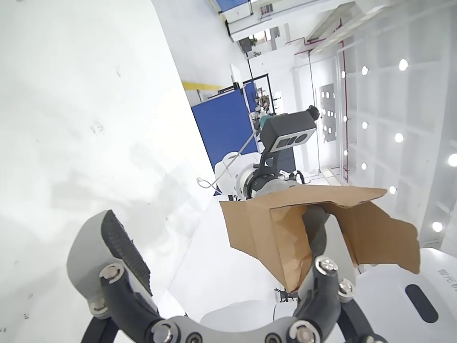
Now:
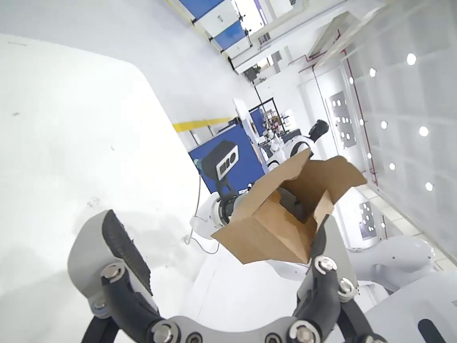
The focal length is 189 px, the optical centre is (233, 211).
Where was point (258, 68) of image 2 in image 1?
[254, 41]
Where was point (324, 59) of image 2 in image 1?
[321, 47]
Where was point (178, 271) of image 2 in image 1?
[177, 227]
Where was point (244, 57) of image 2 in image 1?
[243, 24]
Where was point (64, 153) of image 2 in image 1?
[67, 63]
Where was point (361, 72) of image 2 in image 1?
[354, 67]
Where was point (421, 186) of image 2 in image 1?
[386, 188]
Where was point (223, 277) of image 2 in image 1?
[197, 249]
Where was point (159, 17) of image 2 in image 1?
out of view
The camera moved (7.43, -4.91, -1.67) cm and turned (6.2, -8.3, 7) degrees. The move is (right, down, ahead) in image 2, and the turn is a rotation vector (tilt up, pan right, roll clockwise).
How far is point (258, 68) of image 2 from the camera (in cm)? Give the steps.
Match in image 1: (254, 41)
Lens distortion: too large to triangulate
Estimated depth ≈ 599.7 cm
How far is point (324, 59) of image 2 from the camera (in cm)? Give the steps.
Match in image 1: (321, 47)
Lens distortion: too large to triangulate
Estimated depth ≈ 568.7 cm
